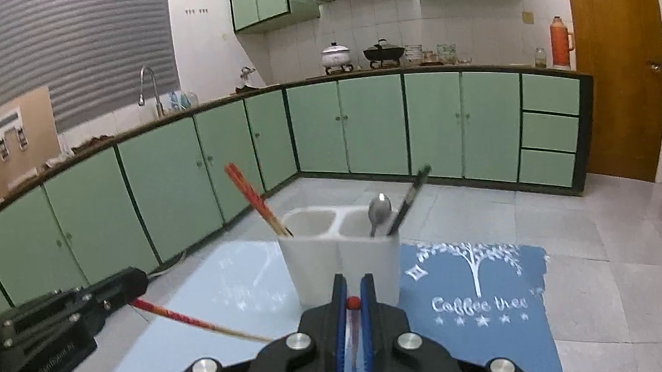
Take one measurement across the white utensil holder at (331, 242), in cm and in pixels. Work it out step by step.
Actual size: about 13.9 cm
Opposite edges: (284, 257), (398, 254)
Size in pixels = sqrt((398 - 284)^2 + (257 - 254)^2) = 114 px
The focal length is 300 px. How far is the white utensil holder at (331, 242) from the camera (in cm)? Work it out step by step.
Distance = focal length * actual size / size in pixels = 300 * 13.9 / 114 = 36.6 cm
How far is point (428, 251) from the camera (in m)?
0.481
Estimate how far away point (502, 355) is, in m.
0.282
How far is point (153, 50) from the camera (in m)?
1.553
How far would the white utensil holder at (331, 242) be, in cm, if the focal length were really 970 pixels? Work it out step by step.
Distance = focal length * actual size / size in pixels = 970 * 13.9 / 114 = 118.3 cm
